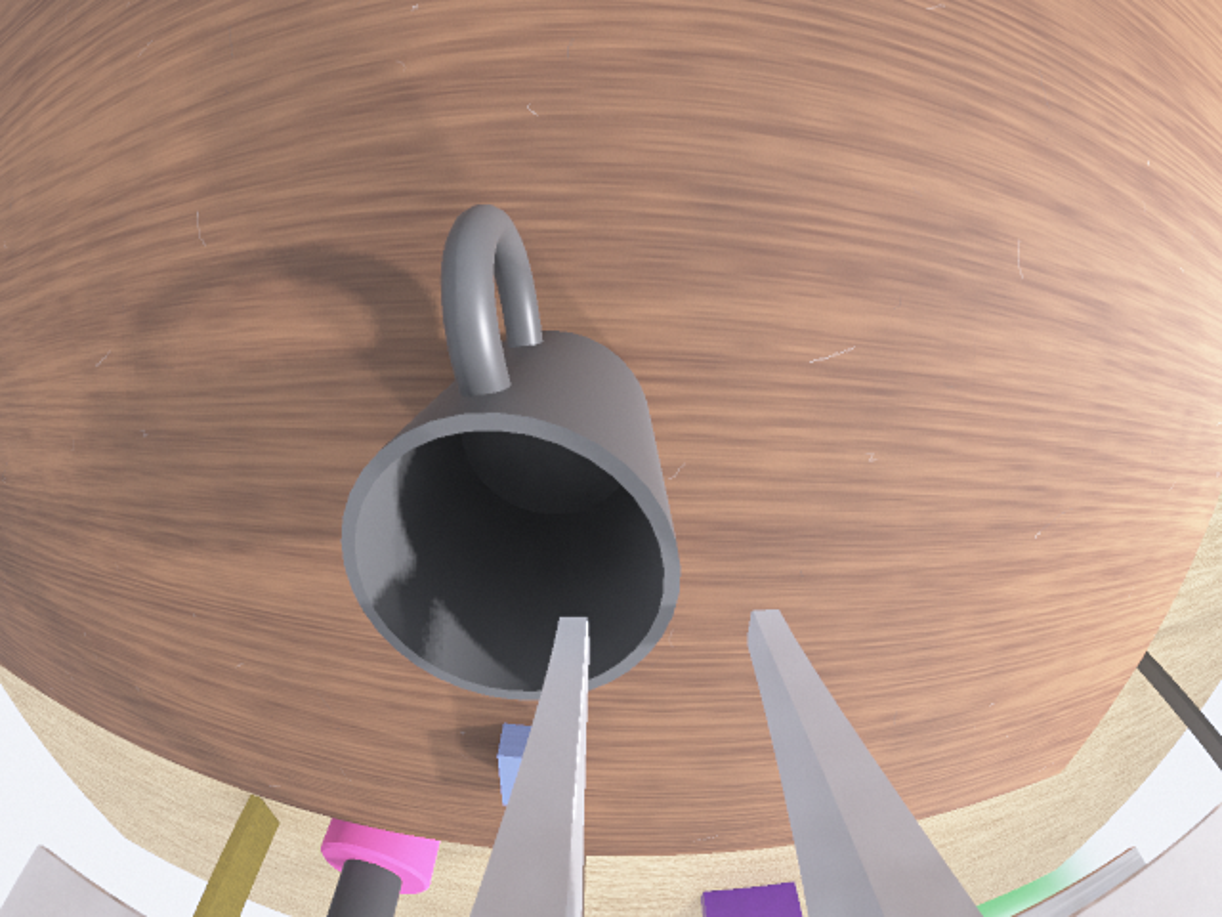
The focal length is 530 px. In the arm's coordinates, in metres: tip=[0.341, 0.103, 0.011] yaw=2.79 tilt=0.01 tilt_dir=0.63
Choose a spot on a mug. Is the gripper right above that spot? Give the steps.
Mug: at (514, 503)
Where the gripper would land: (668, 617)
Gap right in the picture ~ -0.045 m
Gap up in the picture ~ -0.017 m (measured in the arm's xy plane; from this camera angle, the point appears above the landing spot)
Picture right, in the arm's axes = (cos(yaw), sin(yaw)) = (cos(2.79), sin(2.79)) = (-0.939, 0.344)
Picture up, in the arm's axes = (-sin(yaw), cos(yaw)) = (-0.344, -0.939)
Move = gap right * picture right + gap up * picture up = -0.045 * (-0.939, 0.344) + (-0.017) * (-0.344, -0.939) = (0.048, 0.000) m
Target = tip + move = (0.341, 0.103) + (0.048, 0.000) = (0.389, 0.103) m
Length of the move = sqrt(0.048**2 + 0.000**2) = 0.048 m
Lined up (within 0.02 m)? 0.048 >= 0.02, so no
